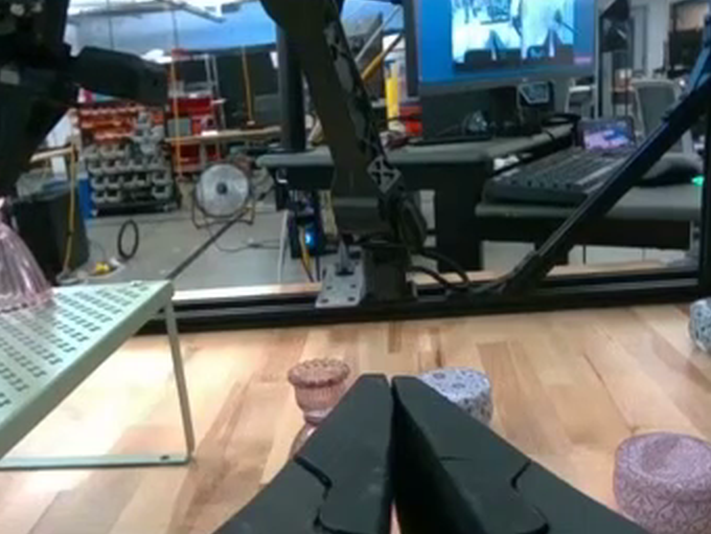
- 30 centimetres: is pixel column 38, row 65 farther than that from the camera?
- Yep.
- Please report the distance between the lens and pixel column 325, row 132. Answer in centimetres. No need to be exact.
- Estimated at 70 centimetres.
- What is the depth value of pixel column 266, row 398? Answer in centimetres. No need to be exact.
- Roughly 62 centimetres.
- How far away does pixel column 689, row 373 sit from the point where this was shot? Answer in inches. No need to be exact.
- Maybe 24 inches.
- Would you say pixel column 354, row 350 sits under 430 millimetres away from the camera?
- Nope.
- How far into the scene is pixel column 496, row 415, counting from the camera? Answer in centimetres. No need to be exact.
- Looks like 55 centimetres.
